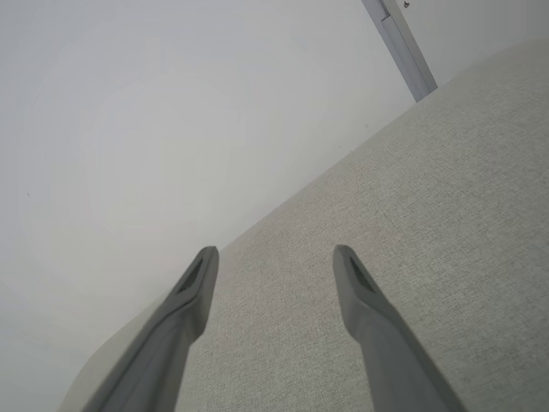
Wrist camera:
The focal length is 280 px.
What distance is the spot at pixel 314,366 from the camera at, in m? 0.209
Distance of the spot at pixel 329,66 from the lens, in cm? 55.5
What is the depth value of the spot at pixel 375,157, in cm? 37.8
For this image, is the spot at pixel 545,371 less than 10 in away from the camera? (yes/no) yes
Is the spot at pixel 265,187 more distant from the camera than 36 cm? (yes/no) yes
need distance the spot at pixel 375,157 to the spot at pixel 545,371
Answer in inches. 11.3
